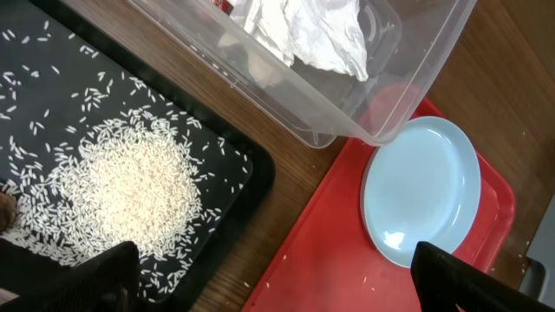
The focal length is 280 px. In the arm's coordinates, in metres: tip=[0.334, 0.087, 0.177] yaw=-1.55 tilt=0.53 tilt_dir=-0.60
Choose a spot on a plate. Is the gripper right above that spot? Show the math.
Plate: pixel (421, 180)
Going straight down, the gripper lands at: (213, 184)
Error right in the picture ≈ 0.258 m
Error up in the picture ≈ -0.003 m
Picture right, in the arm's axes = (cos(yaw), sin(yaw)) = (cos(-1.55), sin(-1.55)) = (0.021, -1.000)
Picture up, in the arm's axes = (-sin(yaw), cos(yaw)) = (1.000, 0.021)
Move = error right * picture right + error up * picture up = 0.258 * (0.021, -1.000) + (-0.003) * (1.000, 0.021) = (0.002, -0.258) m
Target = tip + move = (0.334, 0.087) + (0.002, -0.258) = (0.336, -0.171) m
Distance to move = sqrt(0.002^2 + (-0.258)^2) = 0.258 m
Lined up (within 0.02 m)? 0.258 >= 0.02, so no
